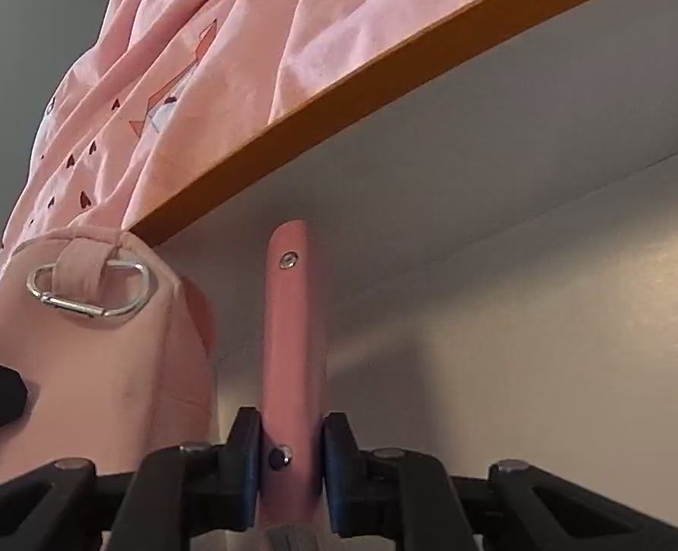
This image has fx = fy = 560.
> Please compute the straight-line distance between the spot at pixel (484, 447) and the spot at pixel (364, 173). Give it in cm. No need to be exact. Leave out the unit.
11
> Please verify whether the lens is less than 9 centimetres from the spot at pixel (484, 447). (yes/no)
no
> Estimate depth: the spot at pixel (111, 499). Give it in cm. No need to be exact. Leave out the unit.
8
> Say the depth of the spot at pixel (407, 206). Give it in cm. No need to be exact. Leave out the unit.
21
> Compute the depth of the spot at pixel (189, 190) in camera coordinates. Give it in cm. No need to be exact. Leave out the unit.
18
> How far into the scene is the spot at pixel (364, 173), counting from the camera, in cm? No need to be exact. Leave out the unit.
18
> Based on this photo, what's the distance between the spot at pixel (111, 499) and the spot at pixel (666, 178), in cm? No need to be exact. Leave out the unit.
21
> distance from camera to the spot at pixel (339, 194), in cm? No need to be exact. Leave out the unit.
20
